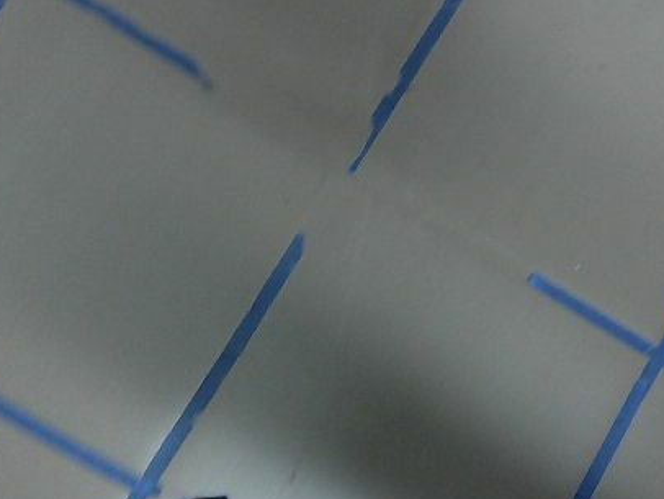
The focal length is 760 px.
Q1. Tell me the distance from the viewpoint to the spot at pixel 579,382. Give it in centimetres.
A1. About 48.6 centimetres from the camera.

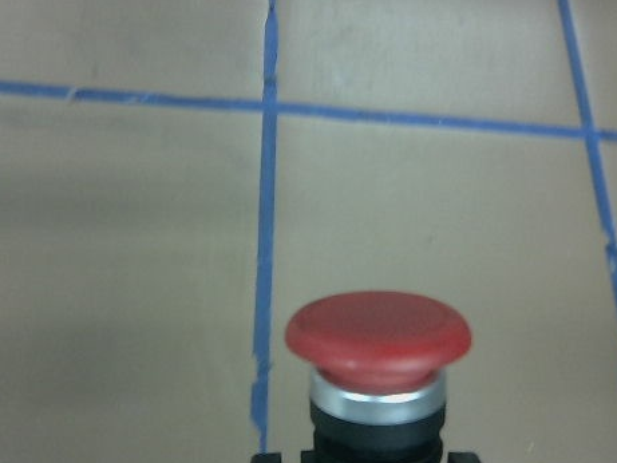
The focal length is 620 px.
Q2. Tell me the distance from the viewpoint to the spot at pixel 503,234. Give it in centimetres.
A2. About 42.6 centimetres from the camera.

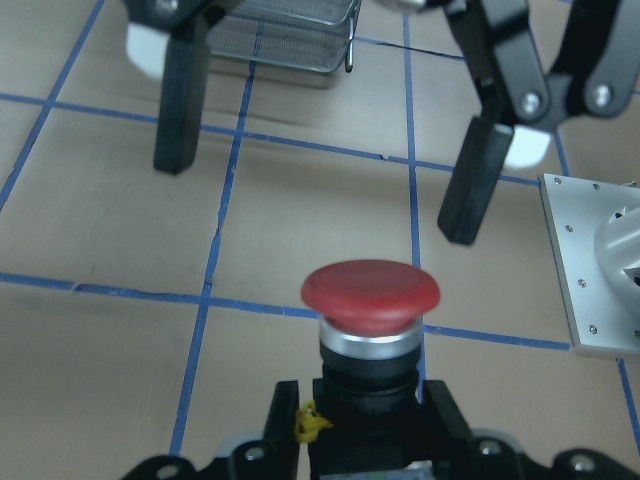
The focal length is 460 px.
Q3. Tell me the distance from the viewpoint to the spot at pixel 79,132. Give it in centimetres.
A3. About 57.5 centimetres from the camera.

